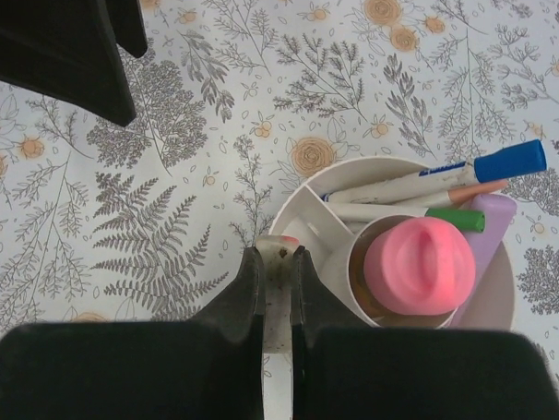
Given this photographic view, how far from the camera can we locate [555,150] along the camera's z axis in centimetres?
33.5

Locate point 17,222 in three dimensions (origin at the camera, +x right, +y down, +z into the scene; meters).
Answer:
(-0.220, 0.010, 0.303)

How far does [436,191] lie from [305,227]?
89 mm

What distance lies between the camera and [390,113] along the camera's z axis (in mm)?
339

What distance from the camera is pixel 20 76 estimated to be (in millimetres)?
164

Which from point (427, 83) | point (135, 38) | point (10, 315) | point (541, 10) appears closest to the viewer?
point (135, 38)

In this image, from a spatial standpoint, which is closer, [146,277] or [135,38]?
[135,38]

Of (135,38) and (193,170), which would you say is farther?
(193,170)

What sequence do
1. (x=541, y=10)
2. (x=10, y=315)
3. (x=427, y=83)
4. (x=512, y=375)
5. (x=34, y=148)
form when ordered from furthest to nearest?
(x=541, y=10), (x=427, y=83), (x=34, y=148), (x=10, y=315), (x=512, y=375)

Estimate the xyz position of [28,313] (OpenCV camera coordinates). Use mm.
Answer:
(-198, 81, 285)

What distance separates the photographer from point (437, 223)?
151 mm

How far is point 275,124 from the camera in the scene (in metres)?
0.333

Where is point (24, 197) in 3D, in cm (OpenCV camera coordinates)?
(-21.8, -1.1, 30.9)

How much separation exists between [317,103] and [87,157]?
0.213 m

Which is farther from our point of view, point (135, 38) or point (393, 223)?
point (135, 38)

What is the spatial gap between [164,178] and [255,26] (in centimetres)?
17.9

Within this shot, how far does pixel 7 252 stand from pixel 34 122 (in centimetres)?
11.8

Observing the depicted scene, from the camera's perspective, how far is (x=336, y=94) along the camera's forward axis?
0.343 meters

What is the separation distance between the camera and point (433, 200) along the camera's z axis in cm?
21.8

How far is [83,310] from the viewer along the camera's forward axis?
11.28 inches

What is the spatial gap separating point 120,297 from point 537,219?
36.3cm

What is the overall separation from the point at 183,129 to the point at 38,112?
0.438 ft

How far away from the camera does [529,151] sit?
16.9 centimetres
